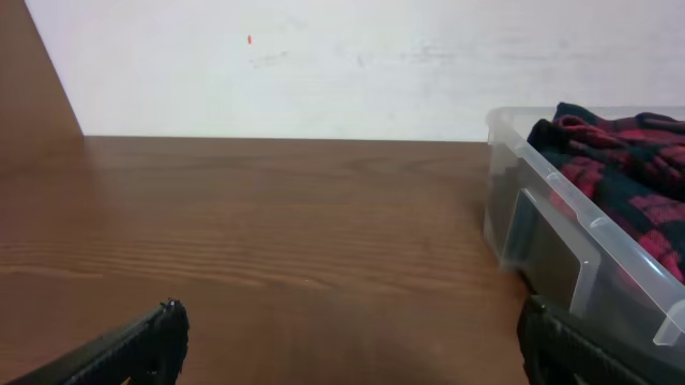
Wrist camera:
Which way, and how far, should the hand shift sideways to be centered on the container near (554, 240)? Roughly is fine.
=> right: 15 centimeters
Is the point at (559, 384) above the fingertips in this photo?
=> no
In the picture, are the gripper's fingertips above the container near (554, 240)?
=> no
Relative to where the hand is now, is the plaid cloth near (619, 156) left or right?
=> right
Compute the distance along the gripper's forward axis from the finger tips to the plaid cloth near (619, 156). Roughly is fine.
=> 17 centimeters
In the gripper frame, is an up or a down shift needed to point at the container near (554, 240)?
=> down
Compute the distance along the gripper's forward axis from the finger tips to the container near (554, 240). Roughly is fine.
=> 14 centimeters
